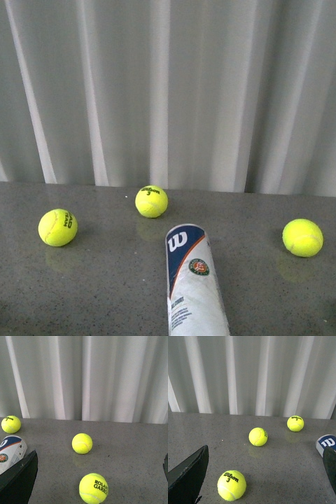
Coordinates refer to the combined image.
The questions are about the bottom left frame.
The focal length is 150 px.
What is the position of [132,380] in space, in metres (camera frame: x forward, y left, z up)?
(0.610, -0.196, 0.160)

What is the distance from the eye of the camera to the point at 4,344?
1.874 feet

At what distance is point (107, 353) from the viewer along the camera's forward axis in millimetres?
574

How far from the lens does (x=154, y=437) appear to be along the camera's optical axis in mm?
603

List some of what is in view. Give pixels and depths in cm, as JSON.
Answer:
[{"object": "tennis can", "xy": [0, 461], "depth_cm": 37.5}]

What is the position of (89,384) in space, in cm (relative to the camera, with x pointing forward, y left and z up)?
(61.5, -2.5, 14.5)

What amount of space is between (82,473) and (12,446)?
0.699 feet

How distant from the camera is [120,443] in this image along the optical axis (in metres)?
0.566

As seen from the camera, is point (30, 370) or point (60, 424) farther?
point (60, 424)

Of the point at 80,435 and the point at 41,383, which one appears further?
the point at 41,383

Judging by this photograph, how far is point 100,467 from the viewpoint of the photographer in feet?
1.510

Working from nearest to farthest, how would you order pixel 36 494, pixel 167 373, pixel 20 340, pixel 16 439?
pixel 36 494 < pixel 16 439 < pixel 20 340 < pixel 167 373

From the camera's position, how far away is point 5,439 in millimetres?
447

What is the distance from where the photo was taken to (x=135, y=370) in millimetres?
587

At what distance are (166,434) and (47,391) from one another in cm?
54.8

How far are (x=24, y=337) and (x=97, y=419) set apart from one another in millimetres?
443

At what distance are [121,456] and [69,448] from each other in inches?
7.25

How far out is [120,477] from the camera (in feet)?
1.404
